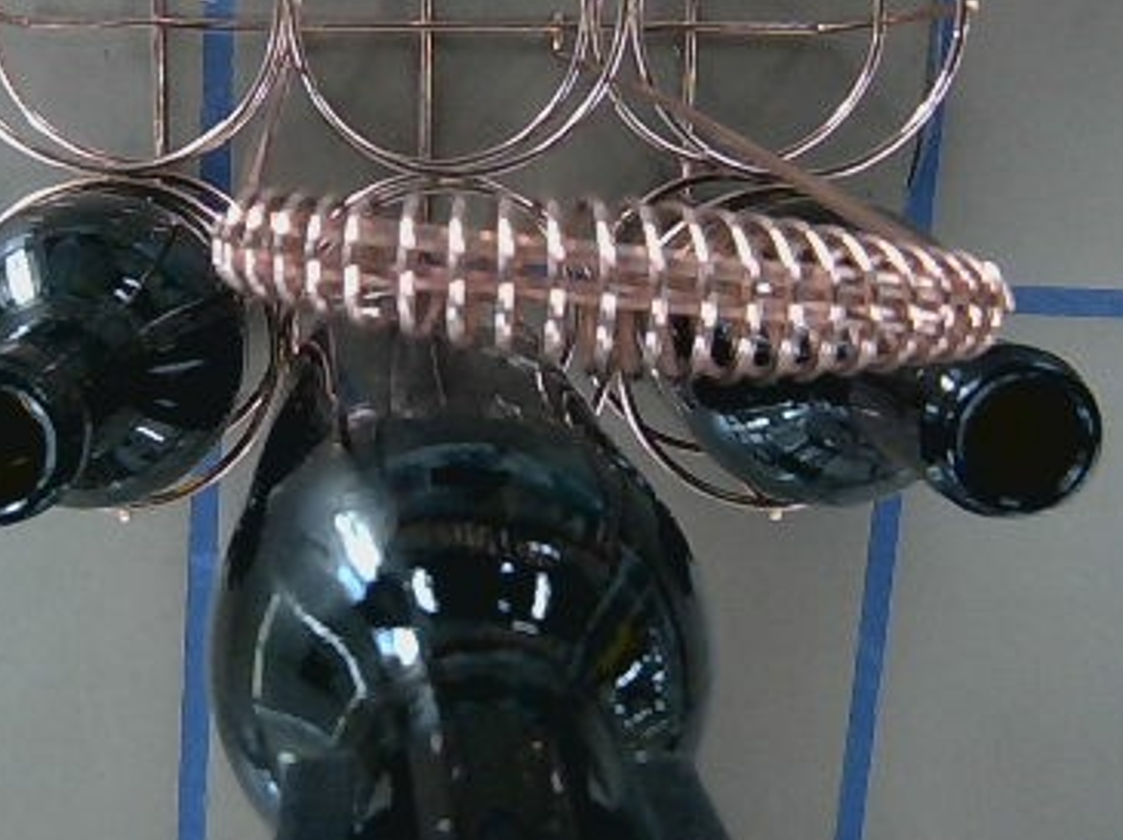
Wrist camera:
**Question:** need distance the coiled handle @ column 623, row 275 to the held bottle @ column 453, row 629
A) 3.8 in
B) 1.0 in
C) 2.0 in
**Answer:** C)

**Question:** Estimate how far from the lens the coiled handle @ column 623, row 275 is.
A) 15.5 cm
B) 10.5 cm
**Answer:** A)

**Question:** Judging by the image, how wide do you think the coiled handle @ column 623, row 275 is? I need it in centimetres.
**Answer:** 1.9 cm

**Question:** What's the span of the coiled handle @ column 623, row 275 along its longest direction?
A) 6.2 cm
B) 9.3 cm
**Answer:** B)

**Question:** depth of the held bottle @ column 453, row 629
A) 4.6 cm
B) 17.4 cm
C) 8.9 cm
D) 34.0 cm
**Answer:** B)

